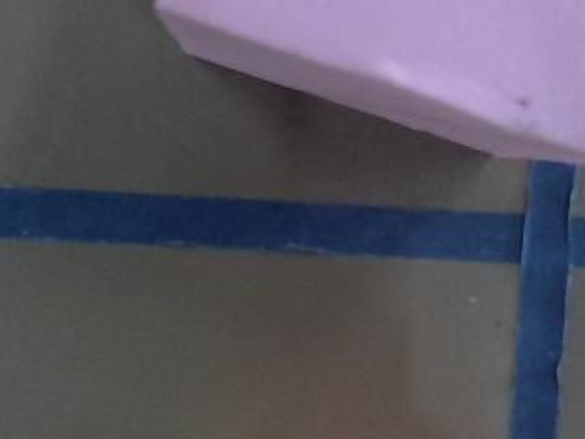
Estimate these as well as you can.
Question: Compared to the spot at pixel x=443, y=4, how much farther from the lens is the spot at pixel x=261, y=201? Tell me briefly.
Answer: Around 2.4 in, I think.

